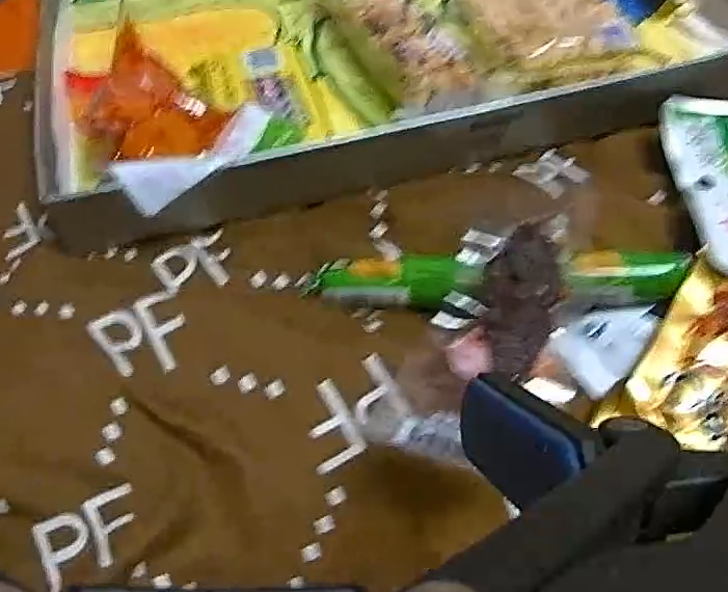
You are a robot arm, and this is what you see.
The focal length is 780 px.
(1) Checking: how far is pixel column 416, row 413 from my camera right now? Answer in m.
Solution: It's roughly 0.229 m from the lens.
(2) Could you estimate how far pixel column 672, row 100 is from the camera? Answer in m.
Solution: Roughly 0.321 m from the viewpoint.
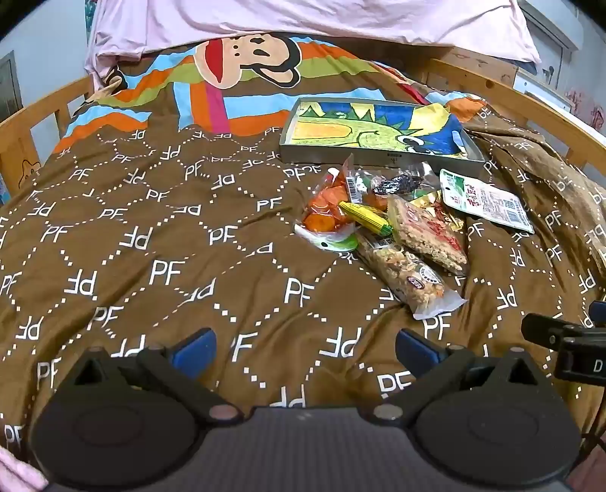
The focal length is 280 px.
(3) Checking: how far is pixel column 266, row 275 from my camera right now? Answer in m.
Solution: It's roughly 0.251 m from the lens.
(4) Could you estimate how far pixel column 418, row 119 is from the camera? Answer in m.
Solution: Roughly 0.551 m from the viewpoint.
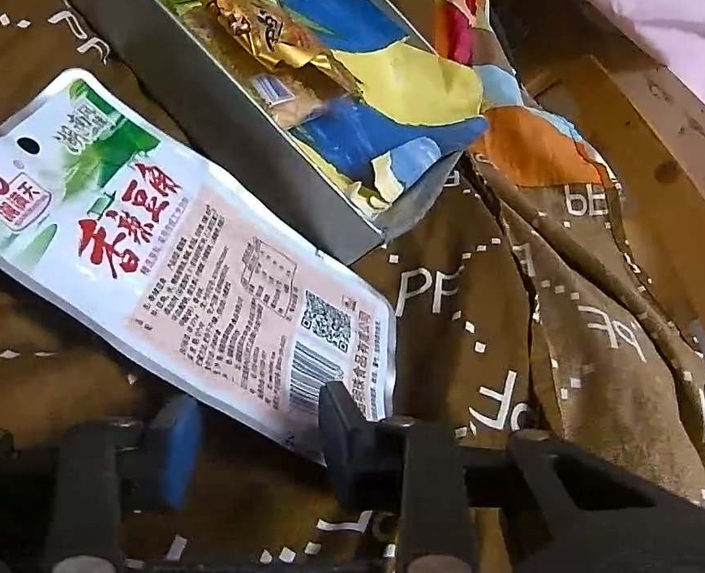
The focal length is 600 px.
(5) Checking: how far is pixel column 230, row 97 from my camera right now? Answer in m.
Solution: It's roughly 0.218 m from the lens.
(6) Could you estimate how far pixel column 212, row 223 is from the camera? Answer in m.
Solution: Roughly 0.178 m from the viewpoint.
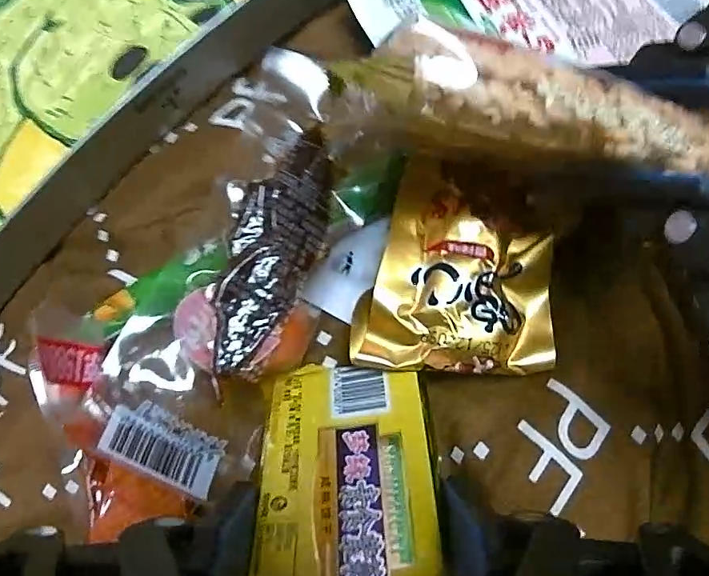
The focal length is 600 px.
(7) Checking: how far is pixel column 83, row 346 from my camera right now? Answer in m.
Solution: It's roughly 0.160 m from the lens.
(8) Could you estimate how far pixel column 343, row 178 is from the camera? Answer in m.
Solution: Roughly 0.185 m from the viewpoint.
